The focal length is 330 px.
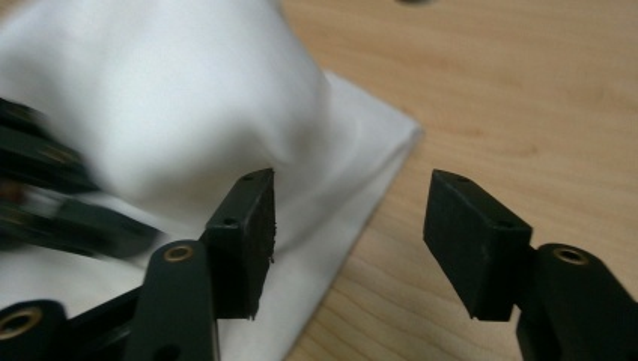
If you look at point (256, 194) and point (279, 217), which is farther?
point (279, 217)

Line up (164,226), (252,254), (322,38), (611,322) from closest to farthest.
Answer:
(611,322), (252,254), (164,226), (322,38)

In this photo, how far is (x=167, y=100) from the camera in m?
0.105

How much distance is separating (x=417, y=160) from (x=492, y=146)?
4.8 centimetres

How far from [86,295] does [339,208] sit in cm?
13.9

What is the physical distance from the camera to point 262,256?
83 millimetres

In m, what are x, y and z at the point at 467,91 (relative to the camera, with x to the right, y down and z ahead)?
(0.107, -0.064, 0.235)

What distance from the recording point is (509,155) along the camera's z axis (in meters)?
0.196

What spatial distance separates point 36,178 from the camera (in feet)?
0.458

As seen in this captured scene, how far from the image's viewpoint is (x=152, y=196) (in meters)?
0.127

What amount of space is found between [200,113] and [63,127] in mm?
78

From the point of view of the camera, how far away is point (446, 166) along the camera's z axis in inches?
7.72

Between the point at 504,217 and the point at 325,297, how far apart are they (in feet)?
0.335

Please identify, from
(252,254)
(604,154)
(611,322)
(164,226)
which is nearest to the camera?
(611,322)

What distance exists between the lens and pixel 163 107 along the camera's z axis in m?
0.105

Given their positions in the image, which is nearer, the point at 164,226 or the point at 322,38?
the point at 164,226

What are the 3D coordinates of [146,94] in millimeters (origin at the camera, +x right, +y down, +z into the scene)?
(-56, -28, 107)

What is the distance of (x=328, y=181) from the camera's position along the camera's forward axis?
189 mm

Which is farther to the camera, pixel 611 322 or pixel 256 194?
pixel 256 194

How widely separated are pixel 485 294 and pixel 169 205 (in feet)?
0.354

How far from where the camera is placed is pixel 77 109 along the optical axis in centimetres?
13.8

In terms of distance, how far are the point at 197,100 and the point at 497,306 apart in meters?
0.104

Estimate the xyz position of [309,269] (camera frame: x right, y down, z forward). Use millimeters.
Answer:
(-5, 45, 163)
